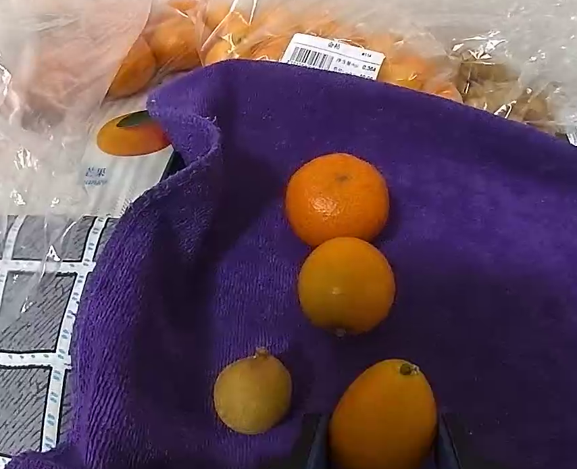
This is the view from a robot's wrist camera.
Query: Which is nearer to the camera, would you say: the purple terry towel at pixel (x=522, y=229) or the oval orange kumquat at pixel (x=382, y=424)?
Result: the oval orange kumquat
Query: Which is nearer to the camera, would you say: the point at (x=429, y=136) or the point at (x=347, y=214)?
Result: the point at (x=347, y=214)
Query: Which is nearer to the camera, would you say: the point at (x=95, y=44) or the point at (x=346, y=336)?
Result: the point at (x=346, y=336)
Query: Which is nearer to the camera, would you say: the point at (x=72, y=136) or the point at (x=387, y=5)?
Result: the point at (x=72, y=136)
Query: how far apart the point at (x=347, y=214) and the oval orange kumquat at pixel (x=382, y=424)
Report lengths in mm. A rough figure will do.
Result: 81 mm
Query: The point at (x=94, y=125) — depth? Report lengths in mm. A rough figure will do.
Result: 218 mm
